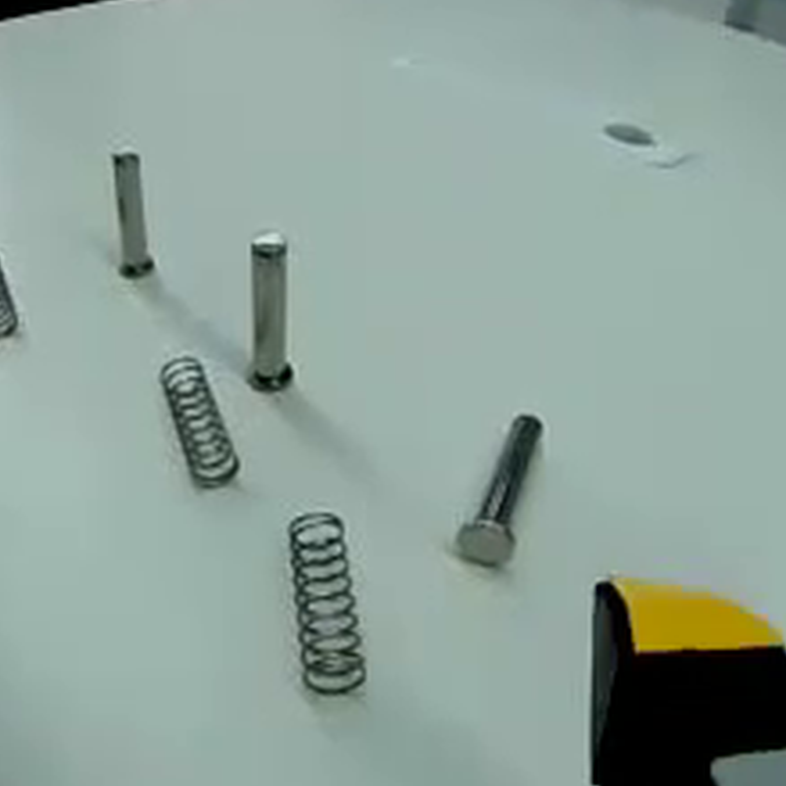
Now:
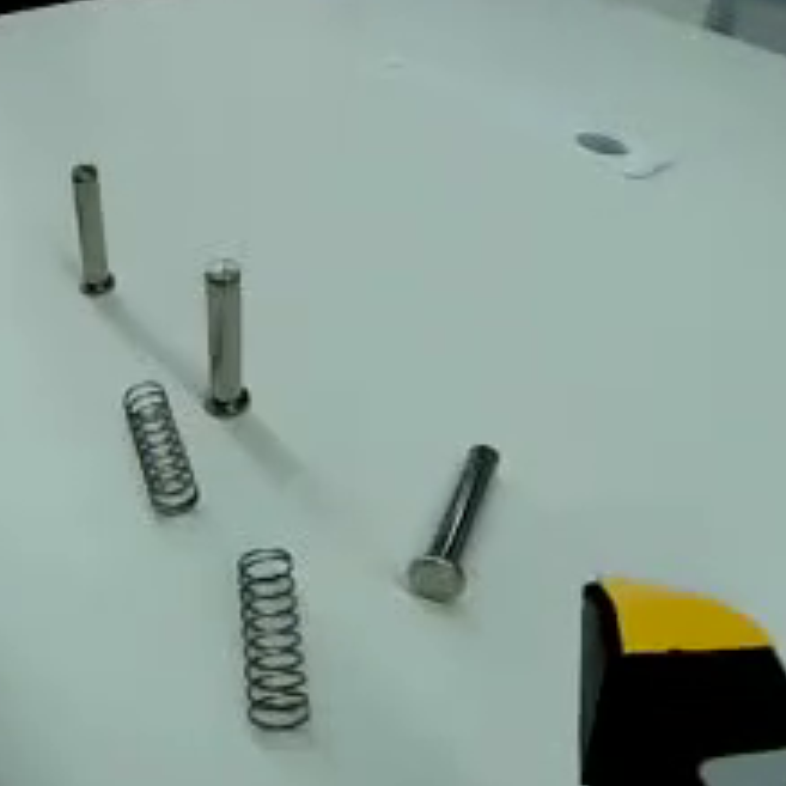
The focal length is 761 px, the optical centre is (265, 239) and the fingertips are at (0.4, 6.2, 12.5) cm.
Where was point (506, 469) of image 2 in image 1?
[548, 439]
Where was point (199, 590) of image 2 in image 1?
[244, 559]
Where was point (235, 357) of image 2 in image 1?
[279, 331]
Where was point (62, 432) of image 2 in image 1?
[103, 408]
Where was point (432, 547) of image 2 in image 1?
[480, 512]
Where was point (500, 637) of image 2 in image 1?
[547, 602]
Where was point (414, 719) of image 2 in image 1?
[464, 683]
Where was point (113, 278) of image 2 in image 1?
[151, 260]
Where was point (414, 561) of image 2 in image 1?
[463, 526]
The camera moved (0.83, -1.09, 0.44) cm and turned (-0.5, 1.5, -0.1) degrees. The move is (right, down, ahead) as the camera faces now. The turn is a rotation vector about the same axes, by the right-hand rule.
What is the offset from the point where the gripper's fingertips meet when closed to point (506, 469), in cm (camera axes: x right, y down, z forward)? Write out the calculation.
Same point in image 1: (548, 439)
Lens distortion: large, but it mostly cancels out here
Corrected for the turn = (548, 439) rotated by (0.5, -1.5, 0.1) degrees = (525, 431)
Parallax in y = 431 - 469 = -38 px
Pixels from centre = 431 - 239 = 192 px
Depth = (focal length * move down - pixels from centre * move ahead) / parallax = (761 * (-1.09) - 192 * 0.44) / (-38) = (-829.49 - 84.48) / (-38) = -913.97 / (-38) = 24.1 cm
Right of the camera ~ 8.2 cm
Down from the camera ~ 7.8 cm
Offset = (right, down, depth) - fingertips = (8.2, 7.8, 24.1) - (0.4, 6.2, 12.5) = (7.8, 1.6, 11.6) cm
Between the fingers? no
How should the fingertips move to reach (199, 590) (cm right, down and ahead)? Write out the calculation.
Same point in image 1: (244, 559)
Lens distortion: too large to triangulate
Depth by eye ~ 20.1 cm
Right of the camera ~ -1.9 cm
Down from the camera ~ 10.0 cm
Offset = (right, down, depth) - fingertips = (-1.9, 10.0, 20.1) - (0.4, 6.2, 12.5) = (-2.3, 3.8, 7.6) cm
Between the fingers? no
